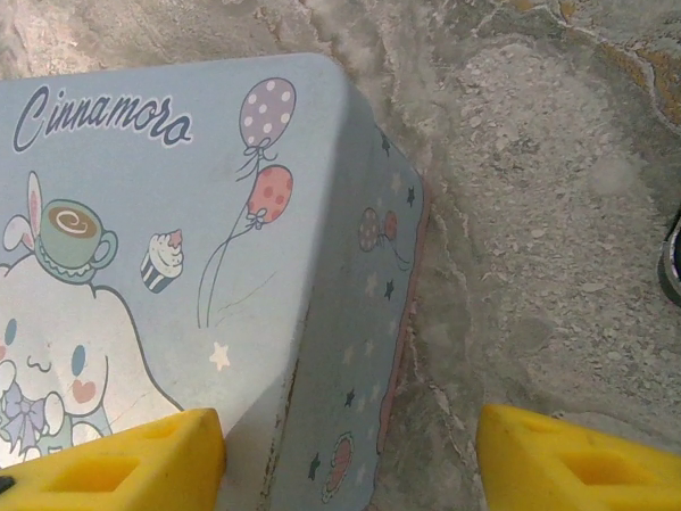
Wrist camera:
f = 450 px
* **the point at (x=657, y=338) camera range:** 122 millimeters
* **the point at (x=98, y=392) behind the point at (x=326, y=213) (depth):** 21 millimeters
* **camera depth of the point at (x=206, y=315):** 103 millimeters
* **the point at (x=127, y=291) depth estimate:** 116 millimeters
